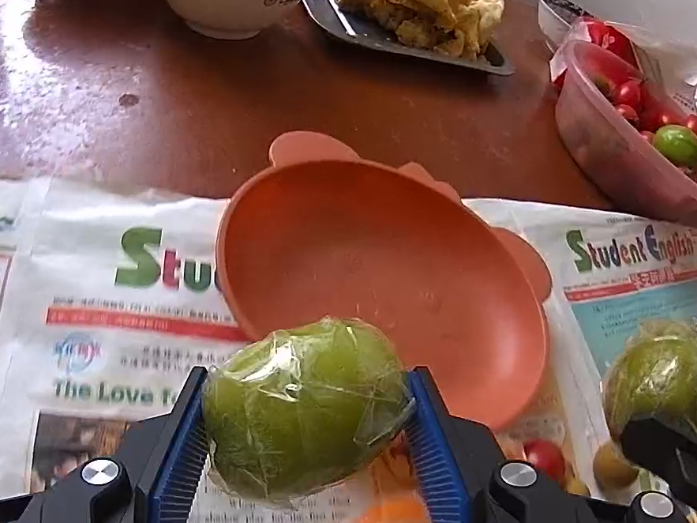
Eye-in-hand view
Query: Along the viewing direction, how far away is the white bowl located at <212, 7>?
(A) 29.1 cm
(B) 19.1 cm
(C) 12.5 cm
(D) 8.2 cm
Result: A
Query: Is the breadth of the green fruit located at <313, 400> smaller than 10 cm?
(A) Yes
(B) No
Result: A
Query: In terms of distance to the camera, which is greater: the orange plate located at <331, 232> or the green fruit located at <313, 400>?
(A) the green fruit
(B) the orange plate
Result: B
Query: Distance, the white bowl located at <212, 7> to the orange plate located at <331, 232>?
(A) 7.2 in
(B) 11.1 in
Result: A
